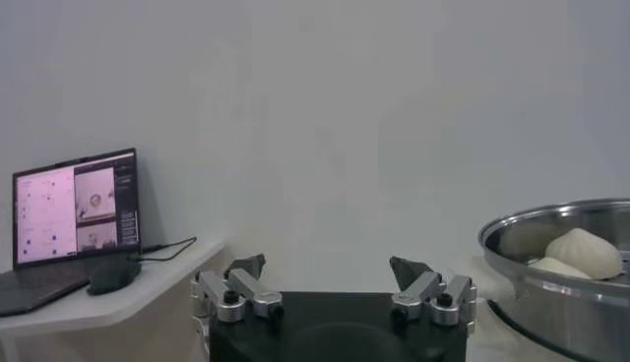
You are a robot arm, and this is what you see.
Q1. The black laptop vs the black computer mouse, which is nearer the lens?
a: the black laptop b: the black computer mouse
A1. b

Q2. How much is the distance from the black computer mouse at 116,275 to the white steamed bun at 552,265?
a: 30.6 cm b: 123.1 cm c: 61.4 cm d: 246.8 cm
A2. c

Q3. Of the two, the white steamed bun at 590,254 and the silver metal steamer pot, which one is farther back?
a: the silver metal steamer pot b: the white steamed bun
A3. b

